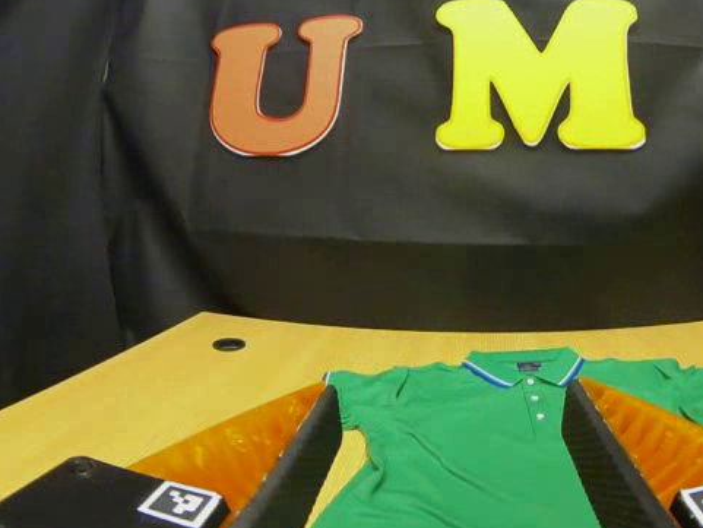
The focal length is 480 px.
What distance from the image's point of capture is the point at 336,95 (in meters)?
0.74

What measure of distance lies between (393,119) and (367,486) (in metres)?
0.60

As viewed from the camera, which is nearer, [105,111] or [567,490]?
[567,490]

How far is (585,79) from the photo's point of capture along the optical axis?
60.0 cm

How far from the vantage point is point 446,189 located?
70.6 cm

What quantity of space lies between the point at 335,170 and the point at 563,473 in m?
0.60

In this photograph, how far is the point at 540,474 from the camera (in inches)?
13.92

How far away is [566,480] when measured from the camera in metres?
0.34

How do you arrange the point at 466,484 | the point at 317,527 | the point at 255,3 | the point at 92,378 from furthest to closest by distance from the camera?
the point at 255,3, the point at 92,378, the point at 466,484, the point at 317,527

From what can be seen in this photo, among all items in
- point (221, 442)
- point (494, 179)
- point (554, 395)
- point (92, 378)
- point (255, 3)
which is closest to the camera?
point (221, 442)

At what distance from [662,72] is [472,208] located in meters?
0.41

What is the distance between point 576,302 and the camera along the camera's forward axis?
69.1cm

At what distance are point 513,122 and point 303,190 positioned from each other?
36.8cm

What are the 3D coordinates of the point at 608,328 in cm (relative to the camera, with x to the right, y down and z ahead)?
(41.5, 13.5, 68.4)

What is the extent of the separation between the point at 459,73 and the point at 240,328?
0.61m

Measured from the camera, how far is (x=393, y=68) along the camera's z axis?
710 millimetres

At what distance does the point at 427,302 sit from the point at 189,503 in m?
0.70

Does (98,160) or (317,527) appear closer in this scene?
(317,527)

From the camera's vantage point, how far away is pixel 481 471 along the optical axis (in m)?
0.37

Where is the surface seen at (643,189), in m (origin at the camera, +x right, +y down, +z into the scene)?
(0.441, -0.120, 0.601)

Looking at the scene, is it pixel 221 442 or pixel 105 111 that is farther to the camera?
pixel 105 111

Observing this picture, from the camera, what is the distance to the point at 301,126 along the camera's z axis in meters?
0.77

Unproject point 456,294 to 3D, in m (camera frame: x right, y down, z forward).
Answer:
(0.168, 0.058, 0.742)
